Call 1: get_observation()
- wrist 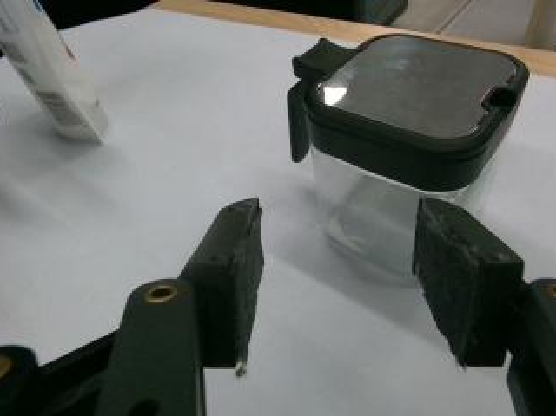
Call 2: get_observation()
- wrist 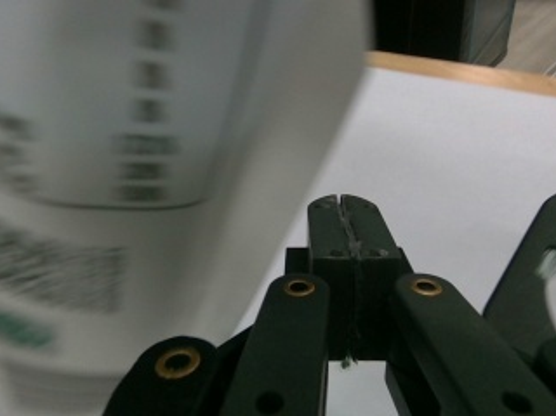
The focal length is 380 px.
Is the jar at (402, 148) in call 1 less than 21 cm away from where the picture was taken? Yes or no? yes
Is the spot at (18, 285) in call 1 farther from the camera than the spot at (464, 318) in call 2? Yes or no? yes
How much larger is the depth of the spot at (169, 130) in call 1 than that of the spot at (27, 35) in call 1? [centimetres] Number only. 5.5
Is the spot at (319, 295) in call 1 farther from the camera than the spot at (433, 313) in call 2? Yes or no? yes
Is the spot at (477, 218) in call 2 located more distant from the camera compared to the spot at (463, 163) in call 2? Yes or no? no
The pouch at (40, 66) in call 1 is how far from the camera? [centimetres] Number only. 27.0
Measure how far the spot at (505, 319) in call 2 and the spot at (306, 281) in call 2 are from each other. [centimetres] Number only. 4.6
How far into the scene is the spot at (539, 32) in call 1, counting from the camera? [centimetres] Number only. 113.1
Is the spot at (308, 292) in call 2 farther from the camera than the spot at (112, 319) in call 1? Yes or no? no
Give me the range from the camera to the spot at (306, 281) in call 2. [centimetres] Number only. 7.0
